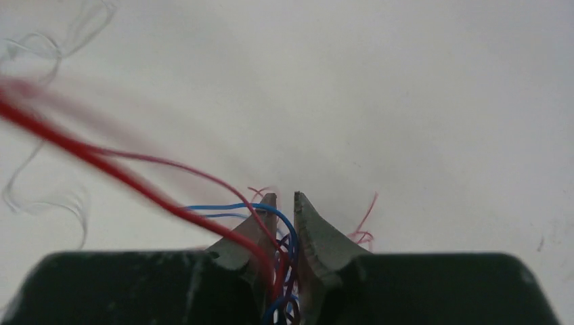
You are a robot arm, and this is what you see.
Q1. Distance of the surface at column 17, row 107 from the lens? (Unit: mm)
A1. The surface at column 17, row 107 sits about 296 millimeters away.

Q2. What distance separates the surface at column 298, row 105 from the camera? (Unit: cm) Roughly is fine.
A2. I'd say 27 centimeters.

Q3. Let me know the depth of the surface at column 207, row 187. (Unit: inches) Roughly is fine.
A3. 10 inches from the camera.

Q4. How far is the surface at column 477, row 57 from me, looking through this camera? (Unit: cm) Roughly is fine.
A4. It's roughly 27 centimeters from the lens.

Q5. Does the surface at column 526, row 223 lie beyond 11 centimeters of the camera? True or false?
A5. true

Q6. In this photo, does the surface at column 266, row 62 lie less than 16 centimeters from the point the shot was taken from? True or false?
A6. false

